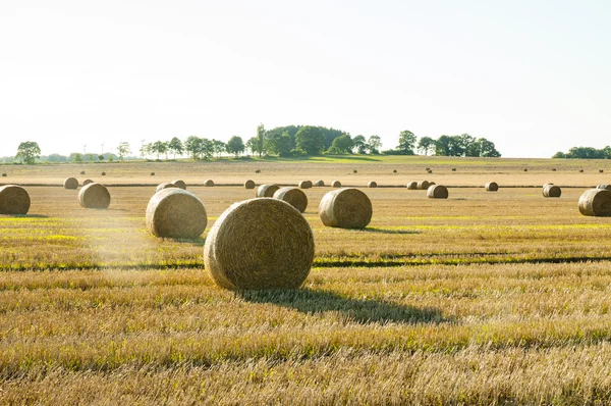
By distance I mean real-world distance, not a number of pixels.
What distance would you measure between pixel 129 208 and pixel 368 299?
22818 millimetres

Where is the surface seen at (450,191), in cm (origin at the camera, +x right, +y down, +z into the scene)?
(1175, -95, 5181)

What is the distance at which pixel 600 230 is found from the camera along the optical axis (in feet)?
67.4

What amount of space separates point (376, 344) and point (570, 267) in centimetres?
728

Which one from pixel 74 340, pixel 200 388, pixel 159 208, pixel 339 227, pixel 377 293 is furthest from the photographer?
pixel 339 227

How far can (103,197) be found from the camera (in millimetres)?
30547

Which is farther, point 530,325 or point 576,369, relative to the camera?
point 530,325

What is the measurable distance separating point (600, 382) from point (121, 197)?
3686cm

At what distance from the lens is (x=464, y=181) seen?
229 feet

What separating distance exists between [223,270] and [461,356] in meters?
4.64

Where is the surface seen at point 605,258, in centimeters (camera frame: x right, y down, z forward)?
(685, 127, 1462)

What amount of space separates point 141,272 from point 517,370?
732 cm

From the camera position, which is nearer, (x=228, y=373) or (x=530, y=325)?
(x=228, y=373)

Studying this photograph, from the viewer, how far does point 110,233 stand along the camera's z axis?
19000 mm

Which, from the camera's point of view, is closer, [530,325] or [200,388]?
[200,388]

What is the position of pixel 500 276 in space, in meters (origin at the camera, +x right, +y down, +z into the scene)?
(3.51, 1.33, 11.51)

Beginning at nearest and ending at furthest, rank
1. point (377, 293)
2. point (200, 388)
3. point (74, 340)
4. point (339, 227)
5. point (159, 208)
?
point (200, 388), point (74, 340), point (377, 293), point (159, 208), point (339, 227)

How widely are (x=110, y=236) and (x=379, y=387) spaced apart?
14.0 m

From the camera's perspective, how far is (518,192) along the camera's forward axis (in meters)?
49.8

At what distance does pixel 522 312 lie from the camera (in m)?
8.52

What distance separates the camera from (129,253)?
46.5ft

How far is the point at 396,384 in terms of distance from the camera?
5633 mm

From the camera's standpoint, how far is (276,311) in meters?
8.41
